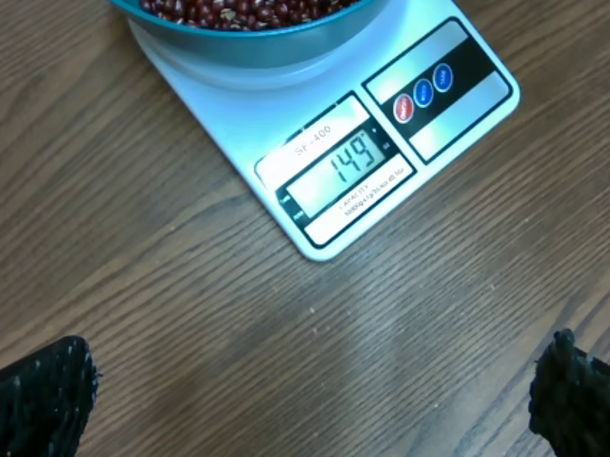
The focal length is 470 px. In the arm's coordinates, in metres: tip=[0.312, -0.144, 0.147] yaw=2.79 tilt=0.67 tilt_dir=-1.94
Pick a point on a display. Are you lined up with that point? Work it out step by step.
Display: pixel (339, 170)
Spot straight below the gripper: (317, 327)
Offset right in the picture: about 0.011 m
Offset up in the picture: about 0.080 m
Picture right, in the arm's axes = (cos(yaw), sin(yaw)) = (cos(2.79), sin(2.79)) = (-0.939, 0.344)
Picture up, in the arm's axes = (-sin(yaw), cos(yaw)) = (-0.344, -0.939)
Move = offset right * picture right + offset up * picture up = 0.011 * (-0.939, 0.344) + 0.080 * (-0.344, -0.939) = (-0.038, -0.071) m
New position = tip + move = (0.312, -0.144) + (-0.038, -0.071) = (0.274, -0.215) m
Length of the move = sqrt((-0.038)^2 + (-0.071)^2) = 0.081 m
Lined up (within 0.02 m)? 0.081 >= 0.02, so no
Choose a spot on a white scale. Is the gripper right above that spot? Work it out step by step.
White scale: pixel (339, 128)
Spot straight below the gripper: (317, 327)
Offset right in the picture: about 0.011 m
Offset up in the picture: about 0.102 m
Picture right, in the arm's axes = (cos(yaw), sin(yaw)) = (cos(2.79), sin(2.79)) = (-0.939, 0.344)
Picture up, in the arm's axes = (-sin(yaw), cos(yaw)) = (-0.344, -0.939)
Move = offset right * picture right + offset up * picture up = 0.011 * (-0.939, 0.344) + 0.102 * (-0.344, -0.939) = (-0.045, -0.092) m
New position = tip + move = (0.312, -0.144) + (-0.045, -0.092) = (0.267, -0.236) m
Length of the move = sqrt((-0.045)^2 + (-0.092)^2) = 0.102 m
Lined up (within 0.02 m)? 0.102 >= 0.02, so no
